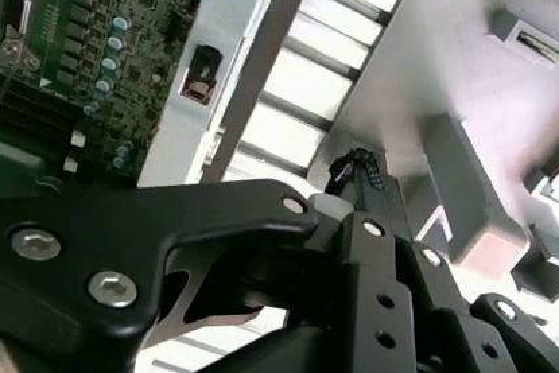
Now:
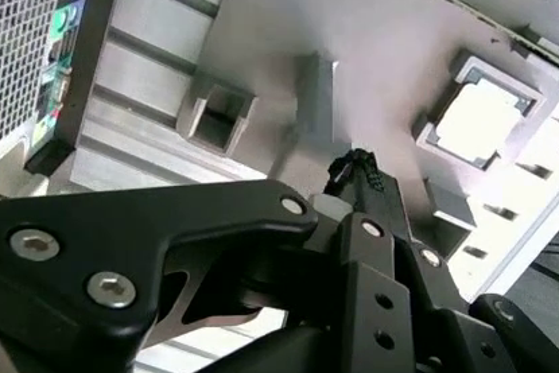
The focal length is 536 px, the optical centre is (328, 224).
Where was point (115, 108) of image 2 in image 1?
[252, 160]
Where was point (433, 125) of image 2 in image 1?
[548, 179]
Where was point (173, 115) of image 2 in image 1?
[304, 166]
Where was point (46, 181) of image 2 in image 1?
hidden
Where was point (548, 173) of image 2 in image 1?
out of view
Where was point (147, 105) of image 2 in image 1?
[280, 157]
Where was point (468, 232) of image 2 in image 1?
out of view
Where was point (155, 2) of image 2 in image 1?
[301, 67]
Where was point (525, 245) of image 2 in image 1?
out of view
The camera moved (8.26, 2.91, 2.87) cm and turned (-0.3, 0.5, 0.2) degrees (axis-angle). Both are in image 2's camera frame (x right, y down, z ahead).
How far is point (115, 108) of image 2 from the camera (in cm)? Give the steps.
Match in image 1: (252, 160)
Lens distortion: small
Without the rotation = (252, 160) rotated by (0.3, -0.5, -0.2) degrees = (247, 157)
Shift in x = 247 − 115 = 132 px
Pixels from centre = 247 − 328 = -81 px
Depth = (focal length × move right − pixels from centre × move ahead) / shift = (536 × 8.26 − (-81) × 2.87) / 132 = (4427.36 − (-232.47)) / 132 = 4659.83 / 132 = 35.3 cm
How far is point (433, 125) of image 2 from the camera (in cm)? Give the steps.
Match in image 1: (548, 179)
Lens distortion: small
Without the rotation = (548, 179) rotated by (0.3, -0.5, -0.2) degrees = (542, 176)
Shift in x = 542 − 433 = 109 px
Pixels from centre = 542 − 328 = 214 px
Depth = (focal length × move right − pixels from centre × move ahead) / shift = (536 × 8.26 − 214 × 2.87) / 109 = (4427.36 − 614.18) / 109 = 3813.18 / 109 = 35.0 cm
